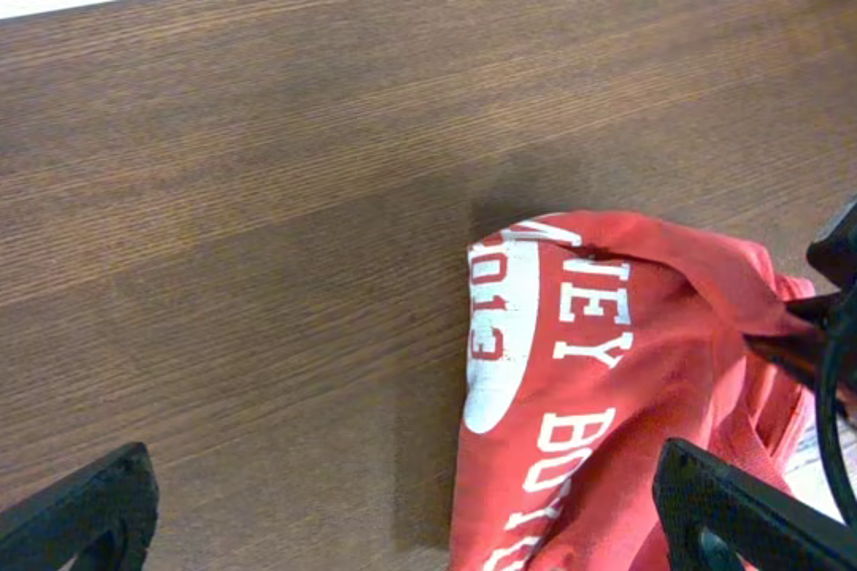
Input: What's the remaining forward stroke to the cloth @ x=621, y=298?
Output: Estimated 16.4cm.
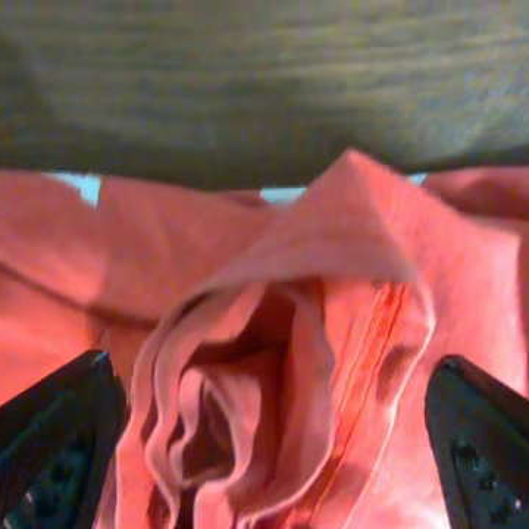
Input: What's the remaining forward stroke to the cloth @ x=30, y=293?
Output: Estimated 4.9cm.
